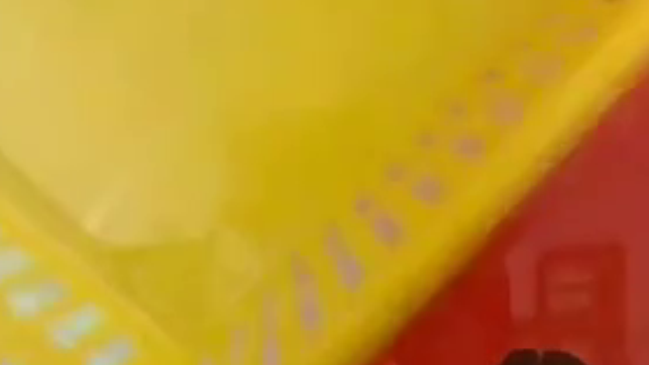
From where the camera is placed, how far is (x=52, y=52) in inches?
5.65

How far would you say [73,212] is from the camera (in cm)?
14.1

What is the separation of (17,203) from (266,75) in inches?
1.84

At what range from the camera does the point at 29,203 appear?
13.9 centimetres

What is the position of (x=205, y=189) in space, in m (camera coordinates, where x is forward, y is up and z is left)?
(0.142, -0.002, 0.020)

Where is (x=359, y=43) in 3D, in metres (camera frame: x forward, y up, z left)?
(0.143, 0.025, -0.007)

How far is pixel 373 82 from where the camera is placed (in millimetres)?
142

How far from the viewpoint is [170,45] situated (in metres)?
0.144

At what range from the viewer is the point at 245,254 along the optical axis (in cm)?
14.0

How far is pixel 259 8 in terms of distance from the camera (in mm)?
143

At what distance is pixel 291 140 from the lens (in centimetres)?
14.3

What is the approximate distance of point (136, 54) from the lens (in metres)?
0.143

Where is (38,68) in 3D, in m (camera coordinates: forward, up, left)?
(0.144, 0.019, 0.048)

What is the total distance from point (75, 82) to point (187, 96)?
0.018 m
